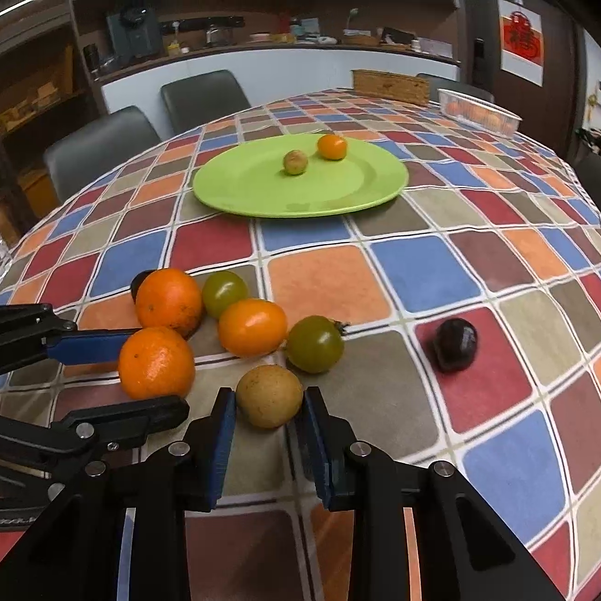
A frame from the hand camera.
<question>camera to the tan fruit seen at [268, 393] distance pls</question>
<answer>about 10.7 cm</answer>
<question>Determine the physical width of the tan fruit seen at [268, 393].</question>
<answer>about 2.6 cm</answer>
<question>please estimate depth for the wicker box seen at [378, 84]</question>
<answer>about 62.1 cm</answer>
